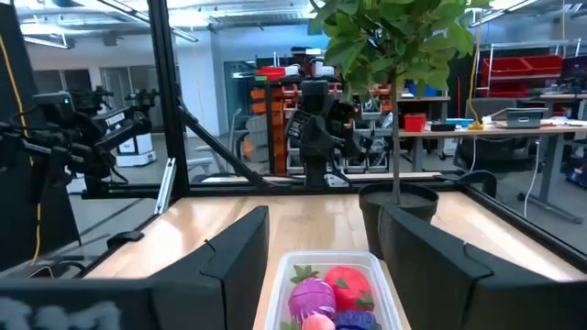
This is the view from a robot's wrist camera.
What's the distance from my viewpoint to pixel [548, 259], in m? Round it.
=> approximately 0.44 metres
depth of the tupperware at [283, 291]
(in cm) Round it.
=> approximately 34 centimetres
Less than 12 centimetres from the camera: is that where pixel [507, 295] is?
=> yep
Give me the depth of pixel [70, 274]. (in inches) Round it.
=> approximately 17 inches
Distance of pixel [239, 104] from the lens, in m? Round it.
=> approximately 4.82 metres
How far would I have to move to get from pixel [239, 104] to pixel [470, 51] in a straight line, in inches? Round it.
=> approximately 184 inches
